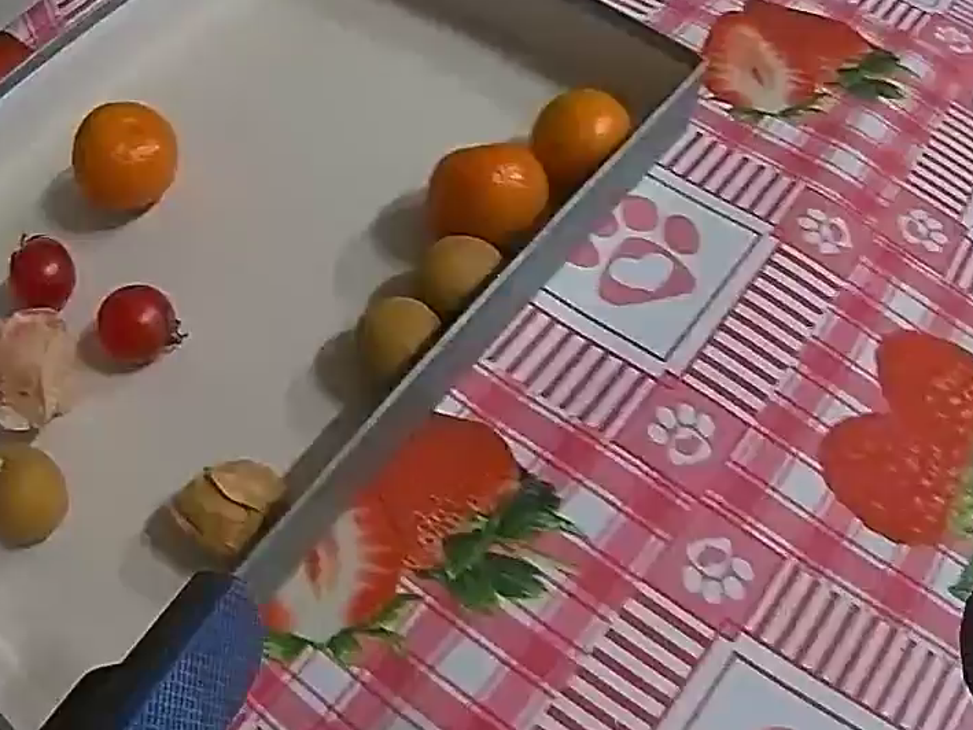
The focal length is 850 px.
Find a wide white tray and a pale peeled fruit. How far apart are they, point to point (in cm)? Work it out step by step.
Wide white tray: pixel (327, 43), depth ≈ 30.7 cm
Pale peeled fruit: pixel (395, 328), depth ≈ 22.2 cm
Offset in the image plane ≈ 12.5 cm
Depth offset = 30.7 - 22.2 = 8.5 cm
Distance = √(offset in the image plane² + depth offset²) = √(12.5² + 8.5²) = 15.1 cm
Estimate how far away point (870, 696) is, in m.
0.205
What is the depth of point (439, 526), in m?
0.220
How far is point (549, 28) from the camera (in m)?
0.300
